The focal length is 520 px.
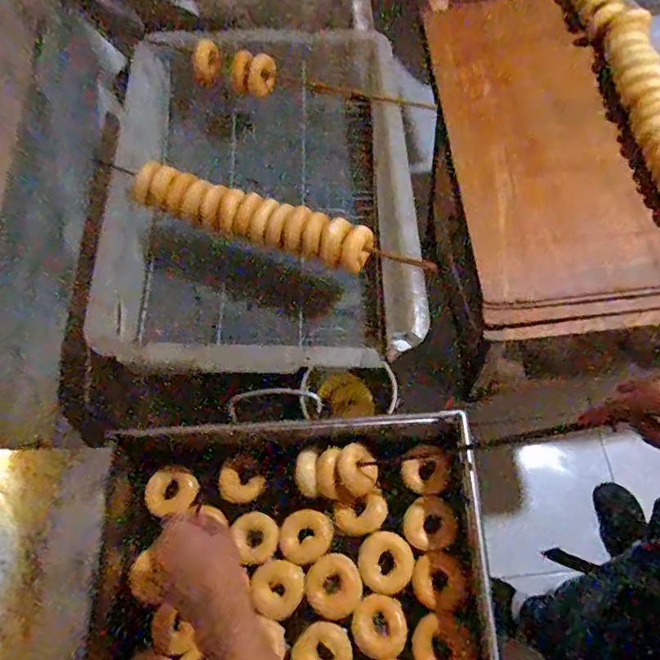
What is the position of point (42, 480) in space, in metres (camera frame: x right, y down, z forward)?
(-0.359, 0.188, 0.649)

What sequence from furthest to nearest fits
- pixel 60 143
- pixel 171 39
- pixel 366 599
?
pixel 171 39, pixel 60 143, pixel 366 599

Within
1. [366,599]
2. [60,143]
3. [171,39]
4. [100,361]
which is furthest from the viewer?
[171,39]

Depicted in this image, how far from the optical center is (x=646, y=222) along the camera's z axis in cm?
80.6

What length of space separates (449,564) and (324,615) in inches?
6.63

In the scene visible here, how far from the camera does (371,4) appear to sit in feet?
3.31

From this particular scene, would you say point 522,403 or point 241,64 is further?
point 241,64

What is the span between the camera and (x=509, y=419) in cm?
79.8

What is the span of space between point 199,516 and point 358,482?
22.5cm

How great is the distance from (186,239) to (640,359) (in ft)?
2.33

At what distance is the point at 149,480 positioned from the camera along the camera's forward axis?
0.72m

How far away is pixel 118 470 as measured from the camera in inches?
27.68

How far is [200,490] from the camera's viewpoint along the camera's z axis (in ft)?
2.37

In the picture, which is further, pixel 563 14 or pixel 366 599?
pixel 563 14

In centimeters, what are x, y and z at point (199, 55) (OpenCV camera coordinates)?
(-22.6, -47.8, 90.4)

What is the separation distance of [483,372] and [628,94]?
53.1 centimetres

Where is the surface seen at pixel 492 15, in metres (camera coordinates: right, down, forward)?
(0.306, -0.593, 0.981)

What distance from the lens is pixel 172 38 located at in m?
0.90

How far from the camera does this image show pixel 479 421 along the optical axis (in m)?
0.80

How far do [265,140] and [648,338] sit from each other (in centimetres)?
71.5

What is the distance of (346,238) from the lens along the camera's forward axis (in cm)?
75.8

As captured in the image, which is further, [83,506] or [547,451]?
[547,451]

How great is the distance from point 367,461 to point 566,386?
0.34 meters
